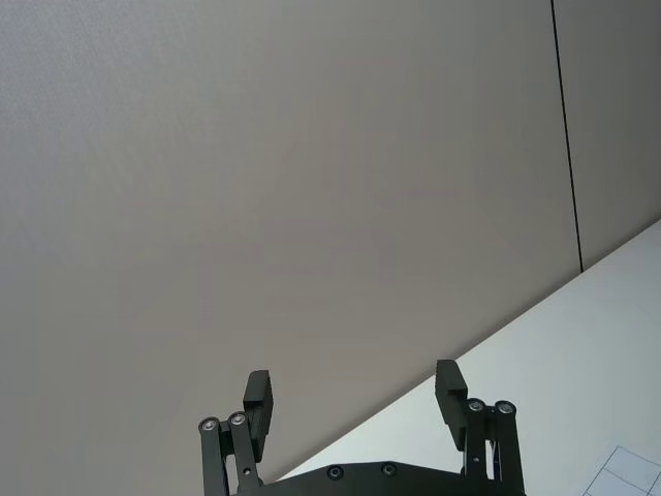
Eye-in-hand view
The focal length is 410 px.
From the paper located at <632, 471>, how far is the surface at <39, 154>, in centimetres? They're about 44.3 centimetres apart.
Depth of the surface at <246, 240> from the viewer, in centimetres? Its depth is about 31.0 centimetres.
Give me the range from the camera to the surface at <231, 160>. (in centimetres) Estimated at 29.7 centimetres.
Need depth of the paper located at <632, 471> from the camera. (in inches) Its depth is about 11.2 inches.
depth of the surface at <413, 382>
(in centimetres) I'd estimate 41.4 centimetres.
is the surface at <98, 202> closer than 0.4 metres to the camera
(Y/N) Y
